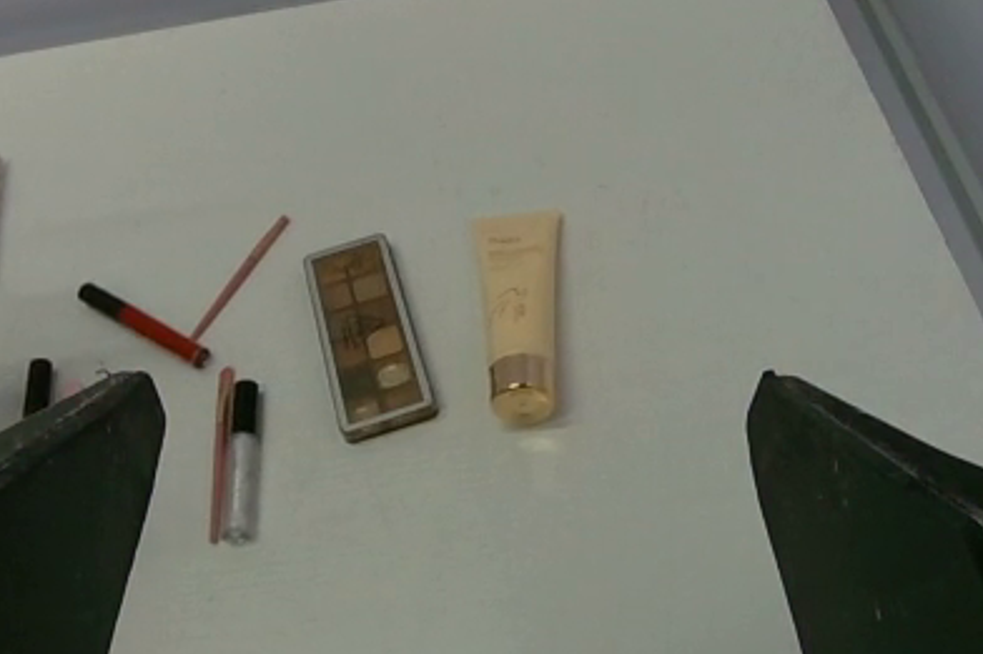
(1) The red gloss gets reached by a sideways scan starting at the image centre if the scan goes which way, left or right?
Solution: Left.
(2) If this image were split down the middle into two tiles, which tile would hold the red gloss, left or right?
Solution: Left.
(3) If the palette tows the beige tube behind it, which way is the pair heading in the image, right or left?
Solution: Left.
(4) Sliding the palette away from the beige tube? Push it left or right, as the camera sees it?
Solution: Left.
